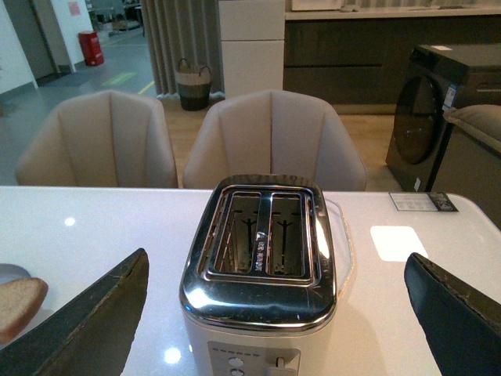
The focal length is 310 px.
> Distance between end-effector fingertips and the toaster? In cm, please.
about 19.9 cm
